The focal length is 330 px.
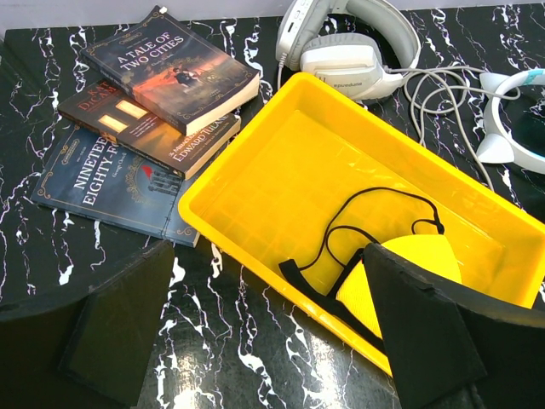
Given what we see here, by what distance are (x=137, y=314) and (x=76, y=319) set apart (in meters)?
0.036

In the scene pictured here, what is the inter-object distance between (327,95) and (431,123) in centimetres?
19.2

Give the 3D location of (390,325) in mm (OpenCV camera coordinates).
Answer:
(41, 42, 117)

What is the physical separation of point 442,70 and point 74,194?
0.581 m

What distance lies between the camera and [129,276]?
105 mm

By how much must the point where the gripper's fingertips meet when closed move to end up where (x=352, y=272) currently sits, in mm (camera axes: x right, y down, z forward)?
(90, 52, 219)

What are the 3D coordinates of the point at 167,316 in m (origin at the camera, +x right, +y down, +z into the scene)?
(-0.122, 0.125, 0.380)

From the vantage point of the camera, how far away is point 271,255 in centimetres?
40.3

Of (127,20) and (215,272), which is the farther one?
(127,20)

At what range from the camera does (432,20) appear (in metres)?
0.586

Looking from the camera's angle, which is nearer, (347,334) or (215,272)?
(347,334)

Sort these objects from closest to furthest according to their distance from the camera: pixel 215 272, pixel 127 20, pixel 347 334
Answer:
pixel 347 334
pixel 215 272
pixel 127 20

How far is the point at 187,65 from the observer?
1.542 ft

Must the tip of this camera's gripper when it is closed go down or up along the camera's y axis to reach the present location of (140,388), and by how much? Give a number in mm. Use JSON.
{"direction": "down", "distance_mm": 44}

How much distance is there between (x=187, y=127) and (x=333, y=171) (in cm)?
19.8

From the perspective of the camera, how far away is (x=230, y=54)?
20.72 inches

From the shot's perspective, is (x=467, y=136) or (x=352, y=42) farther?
(x=467, y=136)

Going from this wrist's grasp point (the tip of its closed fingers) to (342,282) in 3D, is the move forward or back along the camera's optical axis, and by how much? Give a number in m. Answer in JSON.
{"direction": "forward", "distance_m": 0.226}

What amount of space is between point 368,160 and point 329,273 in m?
0.167

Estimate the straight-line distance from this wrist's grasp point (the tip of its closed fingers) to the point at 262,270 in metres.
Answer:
0.191

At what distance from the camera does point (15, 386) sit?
2.48 inches

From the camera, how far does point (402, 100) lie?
516mm

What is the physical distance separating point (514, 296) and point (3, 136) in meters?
0.669

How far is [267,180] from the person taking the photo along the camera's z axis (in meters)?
0.436

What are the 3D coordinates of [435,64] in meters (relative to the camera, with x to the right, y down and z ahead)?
(0.270, -0.239, 0.548)

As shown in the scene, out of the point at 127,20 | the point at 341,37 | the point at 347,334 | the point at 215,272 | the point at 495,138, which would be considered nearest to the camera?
the point at 347,334

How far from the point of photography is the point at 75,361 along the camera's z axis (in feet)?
0.252
